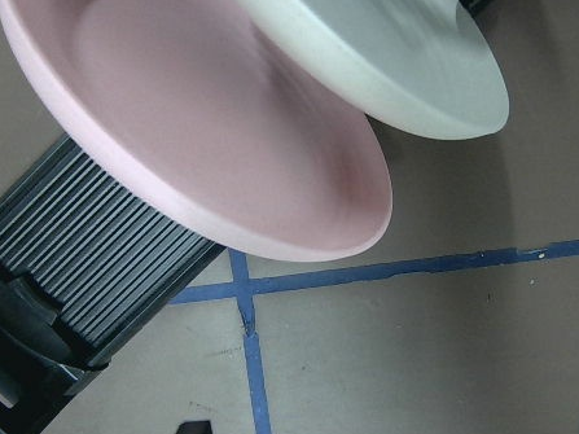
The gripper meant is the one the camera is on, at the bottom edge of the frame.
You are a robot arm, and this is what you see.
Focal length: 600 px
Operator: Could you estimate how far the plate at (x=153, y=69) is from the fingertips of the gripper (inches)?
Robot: ~7 in
